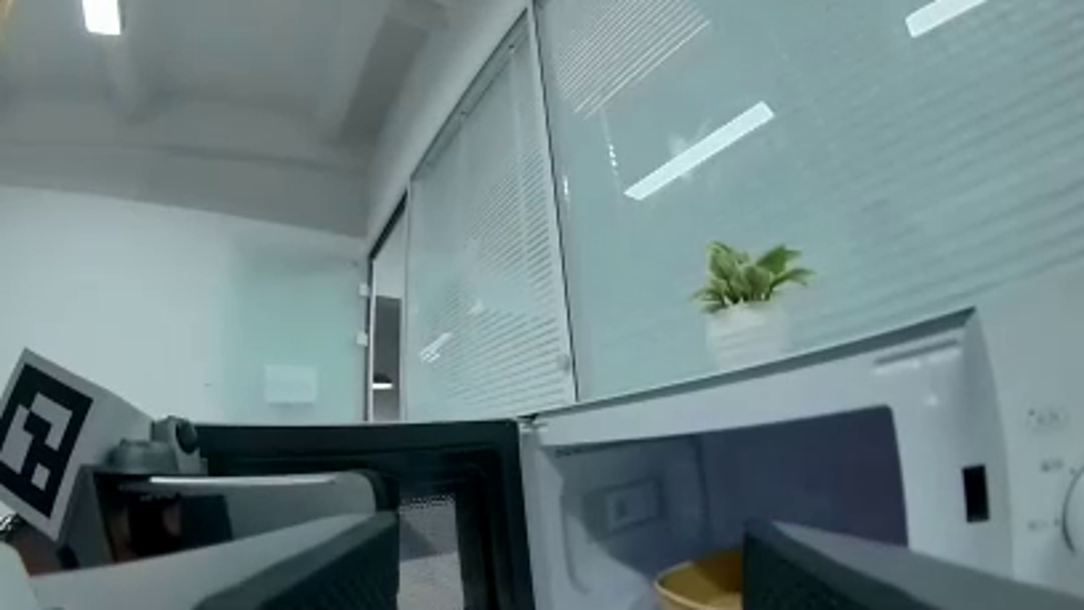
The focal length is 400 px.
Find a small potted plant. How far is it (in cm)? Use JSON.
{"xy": [747, 323], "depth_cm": 24.5}
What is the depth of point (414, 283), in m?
1.683
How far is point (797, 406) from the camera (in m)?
0.181
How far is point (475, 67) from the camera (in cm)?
139.3
